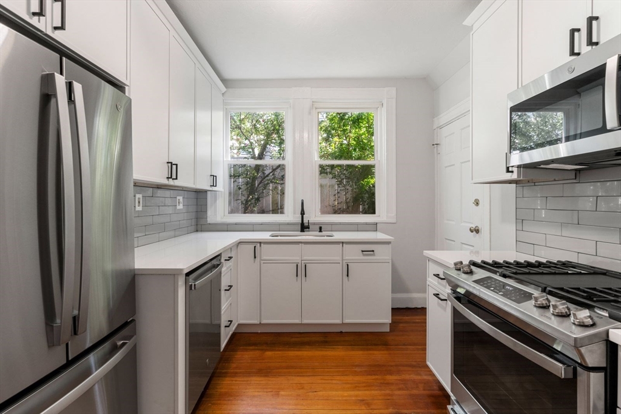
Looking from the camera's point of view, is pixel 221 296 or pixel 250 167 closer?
pixel 221 296

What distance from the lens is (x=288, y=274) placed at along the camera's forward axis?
2840mm

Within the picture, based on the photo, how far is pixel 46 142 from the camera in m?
0.88

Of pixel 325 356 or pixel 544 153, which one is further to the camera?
pixel 325 356

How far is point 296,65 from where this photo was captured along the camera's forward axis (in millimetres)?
3148

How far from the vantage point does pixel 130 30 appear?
158cm

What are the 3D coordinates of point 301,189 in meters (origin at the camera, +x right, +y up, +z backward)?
(-0.10, 0.20, -3.47)

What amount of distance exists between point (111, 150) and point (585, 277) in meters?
1.98

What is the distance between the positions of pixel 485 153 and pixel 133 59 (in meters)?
2.07

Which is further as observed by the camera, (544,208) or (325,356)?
(325,356)

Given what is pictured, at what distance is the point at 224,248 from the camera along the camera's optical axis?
2279 millimetres

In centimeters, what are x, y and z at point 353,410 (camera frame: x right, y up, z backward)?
(25, -119, -181)

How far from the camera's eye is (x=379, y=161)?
359 centimetres

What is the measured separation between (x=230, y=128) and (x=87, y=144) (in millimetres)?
2715

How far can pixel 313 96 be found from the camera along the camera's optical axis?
11.4ft

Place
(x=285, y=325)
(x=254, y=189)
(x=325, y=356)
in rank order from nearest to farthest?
(x=325, y=356) < (x=285, y=325) < (x=254, y=189)

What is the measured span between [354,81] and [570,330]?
10.4 ft

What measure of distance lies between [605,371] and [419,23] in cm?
248

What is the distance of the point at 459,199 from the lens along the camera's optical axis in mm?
2973

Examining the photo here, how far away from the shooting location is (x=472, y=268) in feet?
4.90

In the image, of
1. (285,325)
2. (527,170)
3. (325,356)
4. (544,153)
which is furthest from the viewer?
(285,325)

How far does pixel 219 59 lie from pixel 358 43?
133cm

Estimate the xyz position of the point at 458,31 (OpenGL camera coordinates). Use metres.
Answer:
(1.22, 1.45, -2.56)
